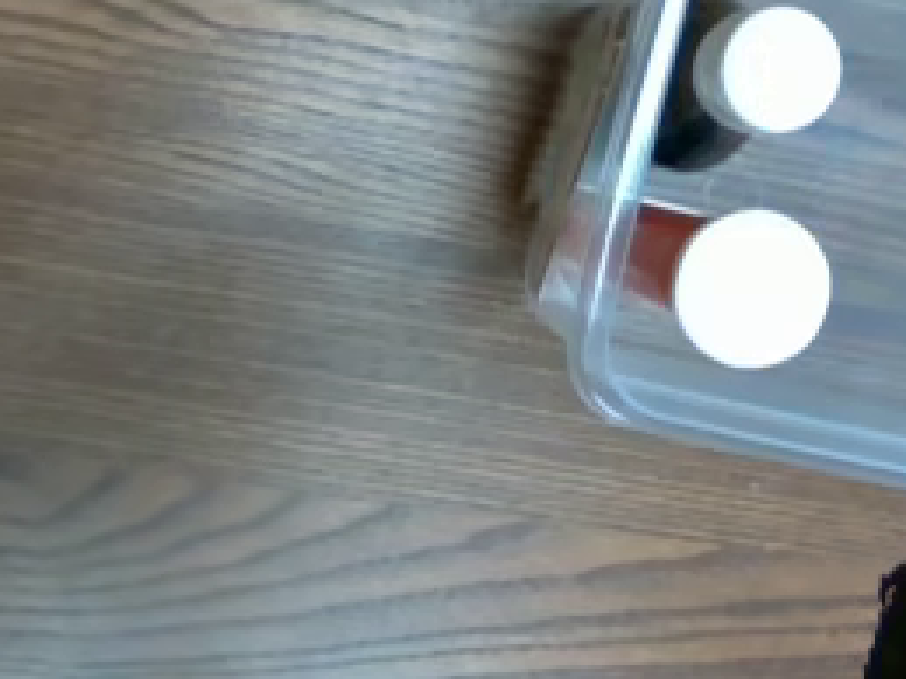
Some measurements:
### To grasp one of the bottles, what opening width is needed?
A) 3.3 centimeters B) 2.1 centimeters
A)

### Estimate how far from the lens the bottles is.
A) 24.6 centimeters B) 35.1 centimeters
A)

